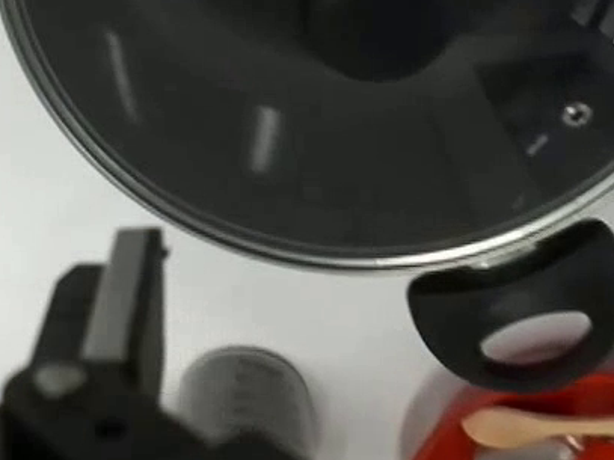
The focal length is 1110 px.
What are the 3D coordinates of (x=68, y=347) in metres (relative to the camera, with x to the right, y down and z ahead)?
(-0.027, 0.013, 0.126)

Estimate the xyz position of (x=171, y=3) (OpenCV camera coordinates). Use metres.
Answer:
(-0.045, -0.075, 0.362)

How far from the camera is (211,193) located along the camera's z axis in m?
0.378

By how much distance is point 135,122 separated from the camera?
0.373m

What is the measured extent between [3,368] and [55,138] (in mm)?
141

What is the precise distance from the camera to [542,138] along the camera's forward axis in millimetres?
367

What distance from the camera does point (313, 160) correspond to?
0.378 m

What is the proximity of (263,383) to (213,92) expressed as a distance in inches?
7.79

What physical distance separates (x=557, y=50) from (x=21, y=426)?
27.9 cm

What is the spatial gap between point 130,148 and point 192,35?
1.73 inches

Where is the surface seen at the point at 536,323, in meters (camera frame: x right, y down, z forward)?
(0.081, 0.033, 0.402)

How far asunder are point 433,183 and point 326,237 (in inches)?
1.61

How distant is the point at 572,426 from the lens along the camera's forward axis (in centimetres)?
52.8

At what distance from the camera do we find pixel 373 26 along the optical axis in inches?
11.49

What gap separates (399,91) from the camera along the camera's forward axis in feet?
1.220

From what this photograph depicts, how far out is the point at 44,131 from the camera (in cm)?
50.1

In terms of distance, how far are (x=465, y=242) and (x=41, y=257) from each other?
0.799 ft

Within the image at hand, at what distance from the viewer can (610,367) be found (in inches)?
22.37
